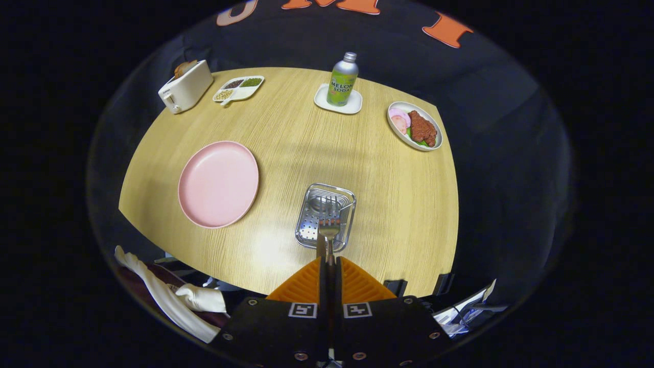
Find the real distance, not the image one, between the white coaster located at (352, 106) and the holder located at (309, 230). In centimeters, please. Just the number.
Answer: 39
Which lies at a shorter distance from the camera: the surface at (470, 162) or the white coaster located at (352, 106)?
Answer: white coaster located at (352, 106)
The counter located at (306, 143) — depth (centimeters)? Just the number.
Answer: 37
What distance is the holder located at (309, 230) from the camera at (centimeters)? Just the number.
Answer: 29
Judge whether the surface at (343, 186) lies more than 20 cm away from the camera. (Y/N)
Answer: Y
